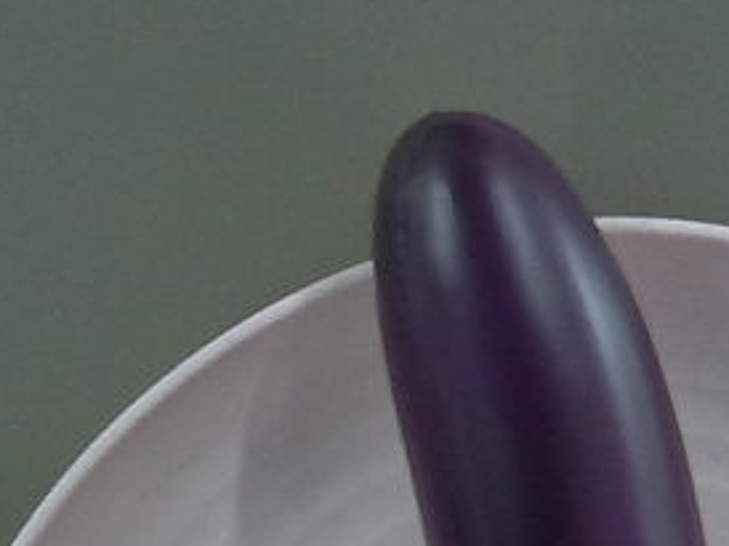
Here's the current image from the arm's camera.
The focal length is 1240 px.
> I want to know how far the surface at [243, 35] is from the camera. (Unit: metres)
0.244 metres
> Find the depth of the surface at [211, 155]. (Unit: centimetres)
23.9 centimetres
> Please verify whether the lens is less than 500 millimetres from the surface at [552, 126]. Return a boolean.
true
